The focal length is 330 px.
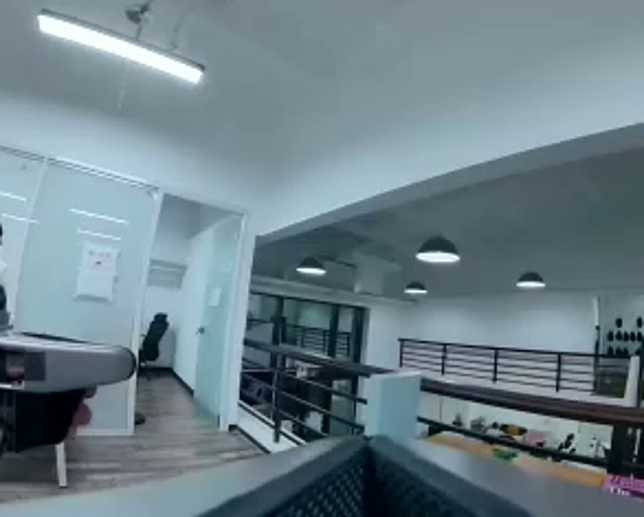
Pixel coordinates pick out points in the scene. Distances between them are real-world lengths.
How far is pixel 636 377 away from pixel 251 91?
22.841 ft

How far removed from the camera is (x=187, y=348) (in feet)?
16.66

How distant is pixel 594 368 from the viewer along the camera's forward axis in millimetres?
5292

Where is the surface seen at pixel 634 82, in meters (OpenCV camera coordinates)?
(1.330, -0.804, 0.976)

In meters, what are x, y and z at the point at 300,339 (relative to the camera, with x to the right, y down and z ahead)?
(-0.517, 1.831, 7.392)

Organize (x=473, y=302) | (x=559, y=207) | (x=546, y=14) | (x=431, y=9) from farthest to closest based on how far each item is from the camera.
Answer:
(x=473, y=302), (x=559, y=207), (x=431, y=9), (x=546, y=14)

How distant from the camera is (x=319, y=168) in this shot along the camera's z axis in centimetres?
300.2

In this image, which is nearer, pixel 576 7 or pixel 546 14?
pixel 576 7

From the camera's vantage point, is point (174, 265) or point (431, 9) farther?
point (174, 265)

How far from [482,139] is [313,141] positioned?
6.375ft

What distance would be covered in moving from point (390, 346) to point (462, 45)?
7327 millimetres

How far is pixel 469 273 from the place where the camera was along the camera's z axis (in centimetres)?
716.7

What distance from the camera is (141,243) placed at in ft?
10.06

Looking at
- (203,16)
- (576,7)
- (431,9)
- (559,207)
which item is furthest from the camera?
(559,207)

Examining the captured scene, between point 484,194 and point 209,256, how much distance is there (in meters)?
4.14

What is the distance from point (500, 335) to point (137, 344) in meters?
7.00

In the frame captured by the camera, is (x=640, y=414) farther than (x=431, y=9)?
No

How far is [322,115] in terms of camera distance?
3191 mm

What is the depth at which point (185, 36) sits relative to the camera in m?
2.74

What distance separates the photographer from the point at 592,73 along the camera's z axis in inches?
45.04

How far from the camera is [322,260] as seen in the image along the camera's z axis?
6.36m

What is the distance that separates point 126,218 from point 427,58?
9.638 feet

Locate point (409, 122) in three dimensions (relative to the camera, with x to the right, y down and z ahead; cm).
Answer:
(58.2, -94.3, 213.0)
